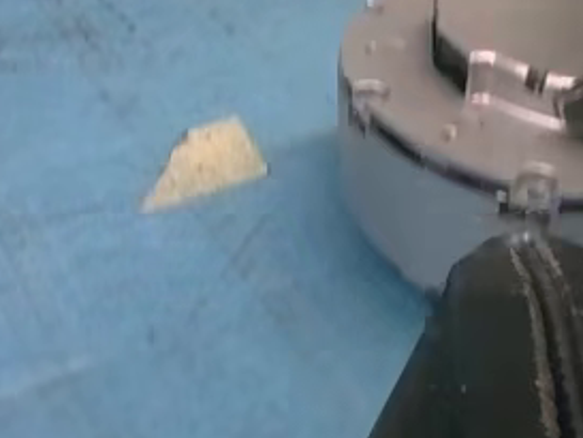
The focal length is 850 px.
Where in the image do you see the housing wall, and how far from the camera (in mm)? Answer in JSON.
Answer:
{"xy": [447, 199], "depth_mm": 132}

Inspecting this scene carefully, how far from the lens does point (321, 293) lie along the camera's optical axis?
6.22 inches

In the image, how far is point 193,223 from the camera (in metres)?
0.17

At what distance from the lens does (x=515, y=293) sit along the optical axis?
8.0cm

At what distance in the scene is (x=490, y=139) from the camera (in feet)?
0.42

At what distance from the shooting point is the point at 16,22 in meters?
0.25

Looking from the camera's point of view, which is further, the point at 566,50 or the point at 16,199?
the point at 16,199

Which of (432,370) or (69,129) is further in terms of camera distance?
(69,129)

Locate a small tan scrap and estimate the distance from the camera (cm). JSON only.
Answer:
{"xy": [206, 163], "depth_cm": 19.1}

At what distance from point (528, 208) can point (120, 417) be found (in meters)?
0.07

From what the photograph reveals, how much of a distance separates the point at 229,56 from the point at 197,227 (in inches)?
2.81

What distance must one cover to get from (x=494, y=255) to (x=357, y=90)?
0.06 meters

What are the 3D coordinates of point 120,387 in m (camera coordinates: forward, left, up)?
(0.143, 0.027, -0.027)

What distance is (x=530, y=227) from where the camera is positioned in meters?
0.12

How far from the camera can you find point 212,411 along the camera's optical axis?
13.8 cm

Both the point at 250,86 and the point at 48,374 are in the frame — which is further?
the point at 250,86

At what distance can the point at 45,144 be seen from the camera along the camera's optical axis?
198 millimetres

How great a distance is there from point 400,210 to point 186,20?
0.418 feet

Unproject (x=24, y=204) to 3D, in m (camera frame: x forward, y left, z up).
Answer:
(0.181, 0.053, 0.003)
